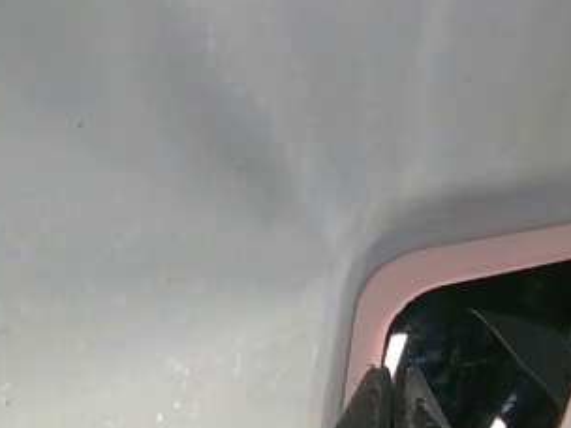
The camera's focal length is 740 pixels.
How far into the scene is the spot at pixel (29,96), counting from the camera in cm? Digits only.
11.6
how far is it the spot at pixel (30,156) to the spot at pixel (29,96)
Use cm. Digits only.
1.0
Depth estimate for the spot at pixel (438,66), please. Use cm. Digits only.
13.7
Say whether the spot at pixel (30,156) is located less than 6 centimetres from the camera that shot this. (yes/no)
no
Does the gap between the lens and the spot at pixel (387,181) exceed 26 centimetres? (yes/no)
no
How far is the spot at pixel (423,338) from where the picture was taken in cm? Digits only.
16.1
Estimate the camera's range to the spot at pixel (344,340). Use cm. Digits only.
17.0
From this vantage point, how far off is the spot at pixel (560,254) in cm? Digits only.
16.6
